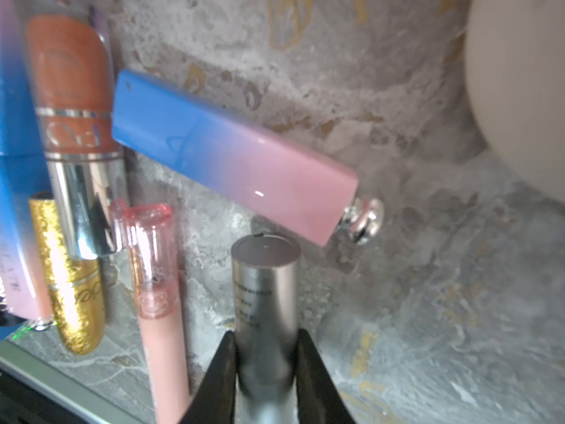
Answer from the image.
The spot at 420,193 has a depth from the camera of 7.5 cm.
Relative to the camera, the worktop @ 419,293 sits at a depth of 8.5 cm.
The estimated depth of the spot at 348,111 from the camera is 7.2 cm.
The vector from the blue-to-pink square tube @ 235,157 to the worktop @ 419,293 has a length of 7.5 cm.
